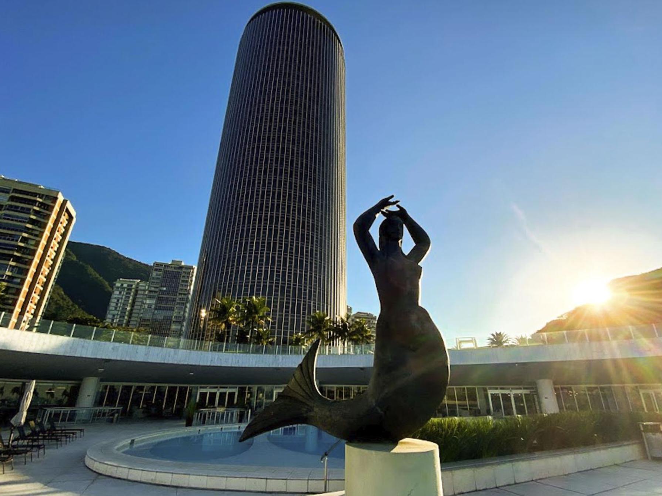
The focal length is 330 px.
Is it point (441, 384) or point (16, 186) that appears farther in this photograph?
point (16, 186)

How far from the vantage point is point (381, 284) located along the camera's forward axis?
5.17 m

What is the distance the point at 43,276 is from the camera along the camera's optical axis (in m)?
81.4

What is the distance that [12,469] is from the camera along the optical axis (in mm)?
10661

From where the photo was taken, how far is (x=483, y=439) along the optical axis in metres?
9.40

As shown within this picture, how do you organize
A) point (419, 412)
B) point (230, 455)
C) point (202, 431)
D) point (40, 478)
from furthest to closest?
point (202, 431) > point (230, 455) > point (40, 478) > point (419, 412)

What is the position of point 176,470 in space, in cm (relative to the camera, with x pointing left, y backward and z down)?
(422, -919, 613)

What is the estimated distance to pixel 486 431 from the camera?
31.4 ft

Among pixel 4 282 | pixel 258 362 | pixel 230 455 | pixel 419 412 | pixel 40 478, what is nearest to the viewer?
pixel 419 412

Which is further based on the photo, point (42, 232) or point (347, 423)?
point (42, 232)

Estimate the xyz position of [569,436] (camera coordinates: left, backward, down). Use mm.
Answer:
(-8161, -11055, 6469)

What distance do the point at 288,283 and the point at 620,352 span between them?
64.6 m

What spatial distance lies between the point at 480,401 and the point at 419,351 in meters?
34.2

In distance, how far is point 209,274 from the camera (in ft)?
260

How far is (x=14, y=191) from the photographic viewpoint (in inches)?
3145

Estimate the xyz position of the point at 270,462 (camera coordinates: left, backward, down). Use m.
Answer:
(2.45, -13.69, 8.88)

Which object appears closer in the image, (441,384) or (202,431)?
(441,384)

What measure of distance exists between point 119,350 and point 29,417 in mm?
11457

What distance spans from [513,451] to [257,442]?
1536 centimetres

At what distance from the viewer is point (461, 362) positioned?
21658 mm

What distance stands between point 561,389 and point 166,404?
129 ft

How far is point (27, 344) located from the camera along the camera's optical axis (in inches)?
672

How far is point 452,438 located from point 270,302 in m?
68.0
